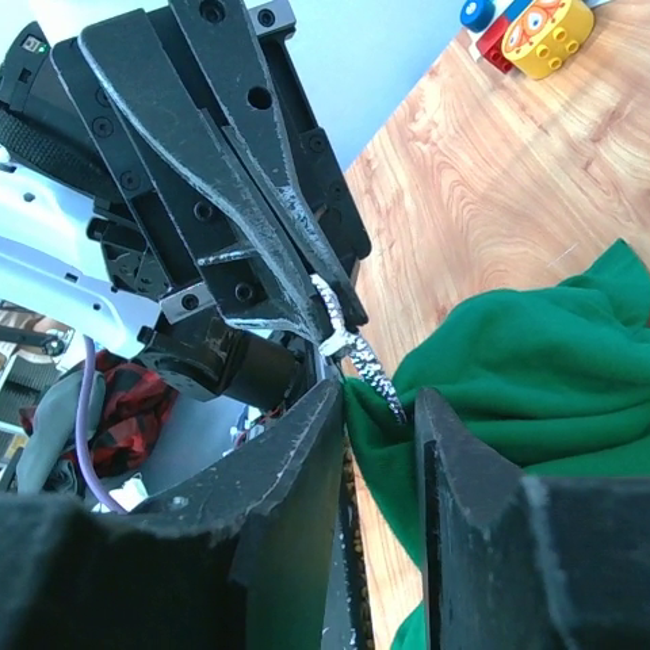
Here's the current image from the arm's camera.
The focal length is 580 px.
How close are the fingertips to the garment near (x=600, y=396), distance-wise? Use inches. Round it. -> 4
